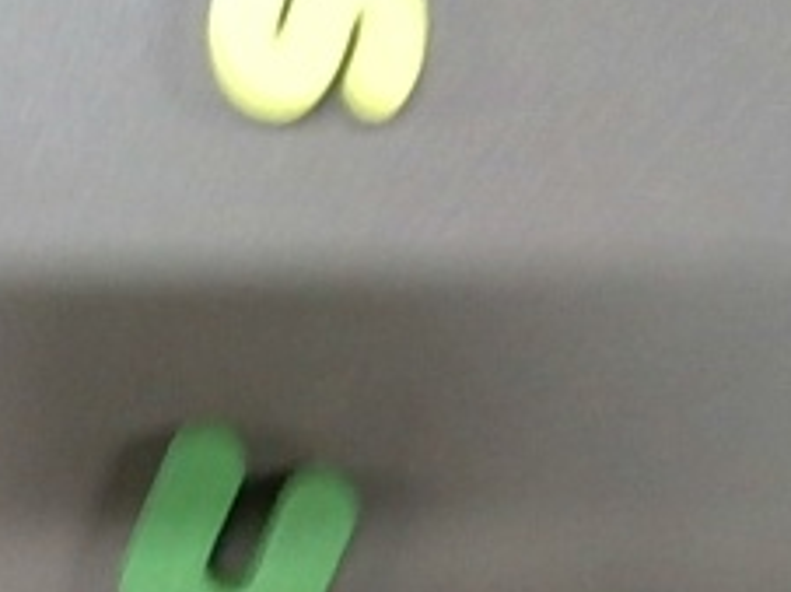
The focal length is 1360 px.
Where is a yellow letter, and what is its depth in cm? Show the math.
Pixel: (351, 22)
Edges: (207, 29), (424, 22)
Size in pixels = sqrt((424 - 207)**2 + (29 - 22)**2) = 217 px
Real size ~ 2.5 cm
Depth = focal length * real size / size in pixels = 1360 * 2.5 / 217 = 15.7 cm
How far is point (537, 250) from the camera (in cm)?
16.6
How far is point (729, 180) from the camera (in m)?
0.167
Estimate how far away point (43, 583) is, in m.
0.166
